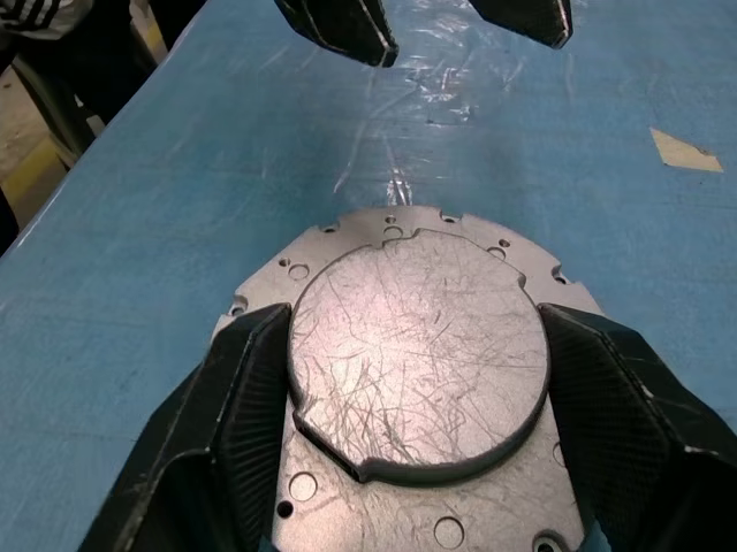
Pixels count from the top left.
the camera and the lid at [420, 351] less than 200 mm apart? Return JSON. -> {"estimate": true}
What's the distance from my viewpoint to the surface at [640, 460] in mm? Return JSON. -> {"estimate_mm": 64}
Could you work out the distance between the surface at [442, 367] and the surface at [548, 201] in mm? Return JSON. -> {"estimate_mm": 116}
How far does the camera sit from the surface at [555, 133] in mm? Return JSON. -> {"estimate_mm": 202}
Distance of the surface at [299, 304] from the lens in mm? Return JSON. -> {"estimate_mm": 98}
